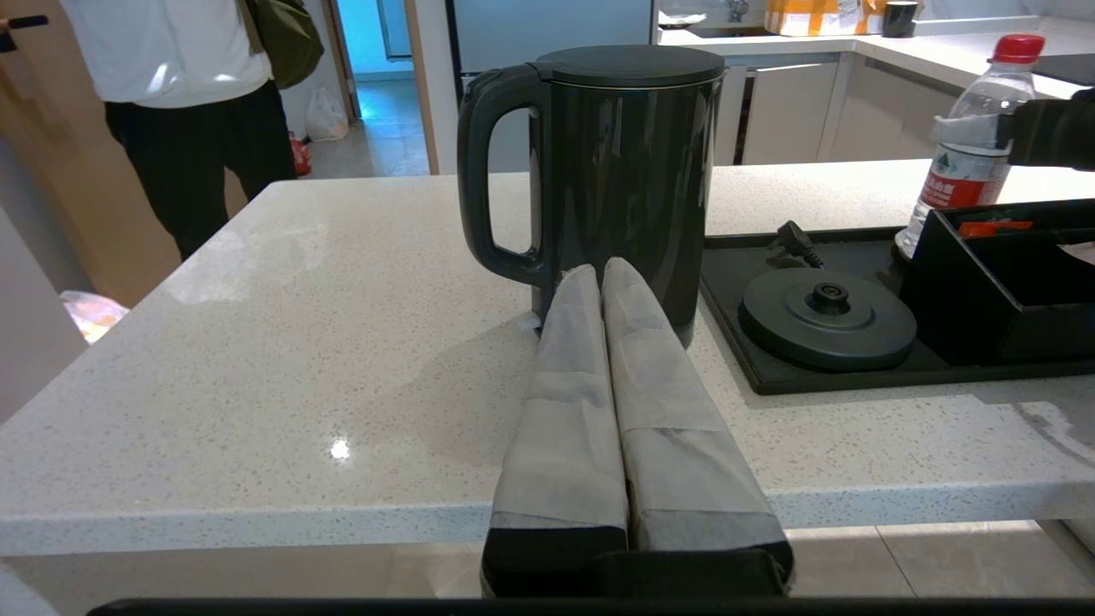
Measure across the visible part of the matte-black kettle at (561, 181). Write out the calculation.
Real size ≈ 17.3 cm
Endpoints: (458, 169), (707, 198)
Size in the image = √((707 − 458)² + (198 − 169)²) = 251 px
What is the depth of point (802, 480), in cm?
36.4
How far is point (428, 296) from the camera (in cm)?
56.7
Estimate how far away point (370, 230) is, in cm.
70.2
